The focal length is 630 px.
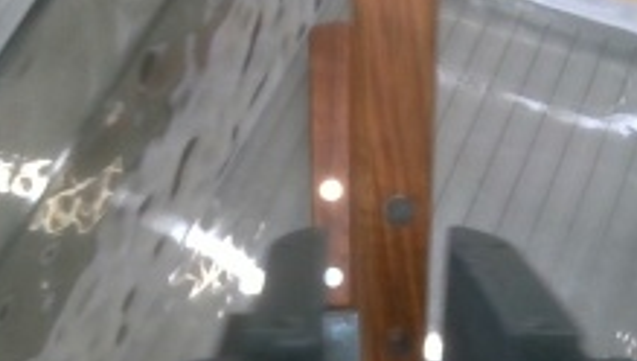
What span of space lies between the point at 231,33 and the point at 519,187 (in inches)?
4.06

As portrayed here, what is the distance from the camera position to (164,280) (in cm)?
19.8

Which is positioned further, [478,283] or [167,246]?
[167,246]

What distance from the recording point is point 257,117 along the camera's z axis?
0.729ft

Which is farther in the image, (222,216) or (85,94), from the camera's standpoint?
(222,216)

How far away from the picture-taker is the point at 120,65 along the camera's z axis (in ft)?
0.48

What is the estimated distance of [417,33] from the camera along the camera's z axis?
0.278 ft

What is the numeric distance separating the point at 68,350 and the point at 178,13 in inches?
3.60

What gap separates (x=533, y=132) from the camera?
0.705 ft

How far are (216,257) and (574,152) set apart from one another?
0.404 feet

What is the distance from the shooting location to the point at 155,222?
18.4cm

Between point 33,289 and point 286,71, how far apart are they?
0.12 meters

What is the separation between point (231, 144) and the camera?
211 millimetres

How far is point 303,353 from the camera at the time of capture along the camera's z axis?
0.07 meters

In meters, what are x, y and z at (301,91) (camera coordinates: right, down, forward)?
(-0.006, -0.031, 0.227)

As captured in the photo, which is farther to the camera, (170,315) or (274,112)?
(274,112)

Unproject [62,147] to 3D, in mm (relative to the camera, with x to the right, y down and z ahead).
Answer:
(-55, -7, 139)

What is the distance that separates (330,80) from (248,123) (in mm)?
31

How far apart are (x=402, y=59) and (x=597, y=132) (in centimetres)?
15.2

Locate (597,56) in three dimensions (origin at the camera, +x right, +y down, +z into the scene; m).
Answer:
(0.098, -0.043, 0.225)

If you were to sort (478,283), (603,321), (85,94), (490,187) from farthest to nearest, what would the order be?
(490,187) → (603,321) → (85,94) → (478,283)

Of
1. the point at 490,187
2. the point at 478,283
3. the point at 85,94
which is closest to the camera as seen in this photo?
the point at 478,283

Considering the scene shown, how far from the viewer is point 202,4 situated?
166 mm
